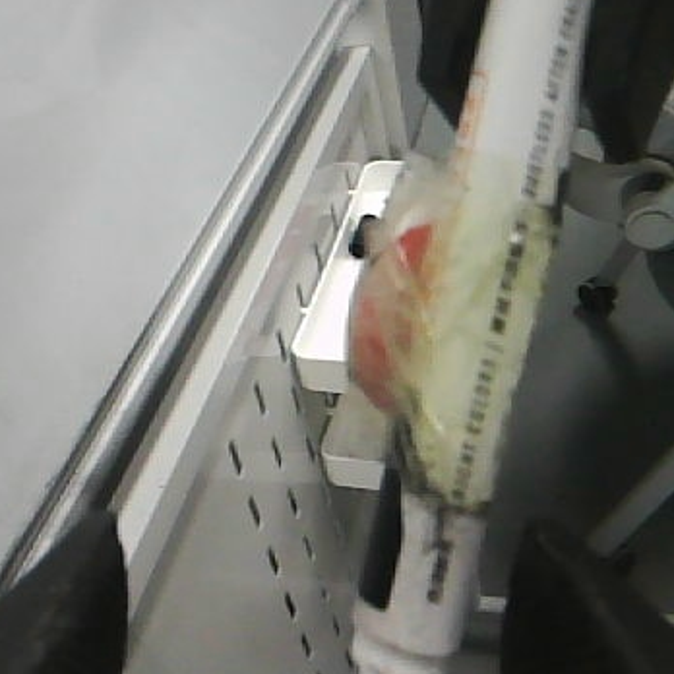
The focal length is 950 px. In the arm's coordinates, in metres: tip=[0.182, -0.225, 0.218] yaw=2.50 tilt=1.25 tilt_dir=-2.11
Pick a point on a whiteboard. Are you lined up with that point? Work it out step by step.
Whiteboard: at (43, 72)
Where the gripper would land if it went straight down: (353, 664)
Error right in the image ≈ -0.088 m
Error up in the image ≈ 0.204 m
Image right, in the arm's axes = (cos(yaw), sin(yaw)) = (cos(2.50), sin(2.50)) = (-0.801, 0.598)
Image up, in the arm's axes = (-sin(yaw), cos(yaw)) = (-0.598, -0.801)
Move = error right × image right + error up × image up = -0.088 × (-0.801, 0.598) + 0.204 × (-0.598, -0.801) = (-0.052, -0.216) m
New position = tip + move = (0.182, -0.225) + (-0.052, -0.216) = (0.130, -0.441) m
Length of the move = √((-0.052)² + (-0.216)²) = 0.222 m
Lined up (within 0.02 m)? 0.222 ≥ 0.02, so no
